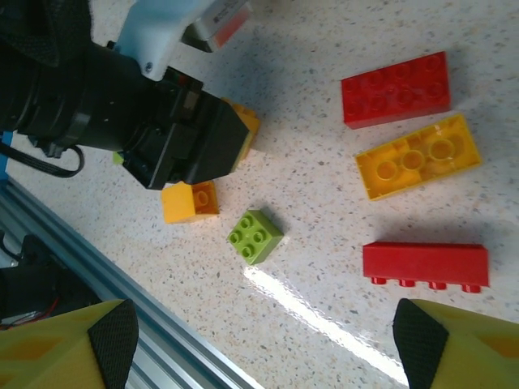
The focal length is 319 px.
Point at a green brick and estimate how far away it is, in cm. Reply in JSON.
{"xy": [255, 236], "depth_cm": 24.7}
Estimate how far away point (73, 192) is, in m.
0.430
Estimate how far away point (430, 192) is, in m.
0.202
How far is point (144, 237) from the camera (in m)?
0.347
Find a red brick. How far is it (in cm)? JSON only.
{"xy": [396, 90], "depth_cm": 19.7}
